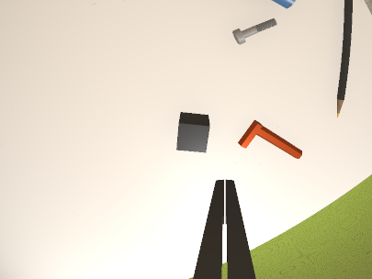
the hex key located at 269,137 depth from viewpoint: 18 cm
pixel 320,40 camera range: 15 cm
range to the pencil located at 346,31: 13 cm
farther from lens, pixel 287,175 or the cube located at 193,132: pixel 287,175
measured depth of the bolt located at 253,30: 14 cm
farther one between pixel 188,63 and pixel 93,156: pixel 93,156
